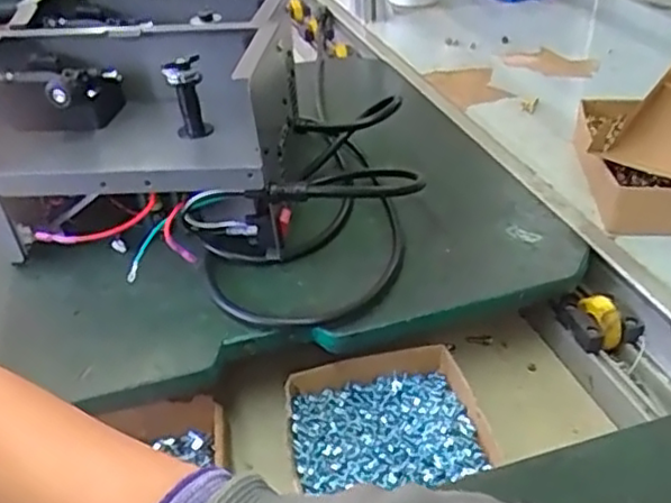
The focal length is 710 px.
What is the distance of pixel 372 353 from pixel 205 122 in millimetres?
240

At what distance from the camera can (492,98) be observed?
0.95 meters

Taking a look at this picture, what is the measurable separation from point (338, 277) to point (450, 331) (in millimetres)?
107

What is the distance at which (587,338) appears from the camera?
1.918 feet

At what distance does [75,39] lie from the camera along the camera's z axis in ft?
2.19

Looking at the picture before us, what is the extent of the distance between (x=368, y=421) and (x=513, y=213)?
258mm

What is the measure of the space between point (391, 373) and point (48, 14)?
20.26 inches

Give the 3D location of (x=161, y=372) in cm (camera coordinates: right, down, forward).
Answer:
(-12.6, 8.8, 52.7)

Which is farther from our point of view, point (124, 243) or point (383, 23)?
point (383, 23)

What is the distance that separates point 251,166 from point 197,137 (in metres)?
0.09

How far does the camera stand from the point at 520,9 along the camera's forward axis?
1266 millimetres

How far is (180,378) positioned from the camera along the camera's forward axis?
526 mm

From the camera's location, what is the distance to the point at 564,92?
0.95 m

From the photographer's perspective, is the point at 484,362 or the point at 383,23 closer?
the point at 484,362

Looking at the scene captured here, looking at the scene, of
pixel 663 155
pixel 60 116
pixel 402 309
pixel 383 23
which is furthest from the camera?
pixel 383 23

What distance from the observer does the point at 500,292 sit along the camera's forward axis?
1.884 ft

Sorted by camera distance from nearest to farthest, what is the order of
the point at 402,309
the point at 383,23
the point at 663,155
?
the point at 402,309 → the point at 663,155 → the point at 383,23

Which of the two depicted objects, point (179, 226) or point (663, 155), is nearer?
point (179, 226)

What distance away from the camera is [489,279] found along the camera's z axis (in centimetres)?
59.0

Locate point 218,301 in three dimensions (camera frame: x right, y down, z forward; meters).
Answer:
(-0.093, 0.041, 0.581)

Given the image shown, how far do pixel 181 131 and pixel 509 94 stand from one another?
492mm

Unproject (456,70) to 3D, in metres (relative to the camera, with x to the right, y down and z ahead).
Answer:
(0.174, -0.257, 1.024)

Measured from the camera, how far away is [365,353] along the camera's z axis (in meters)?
0.58
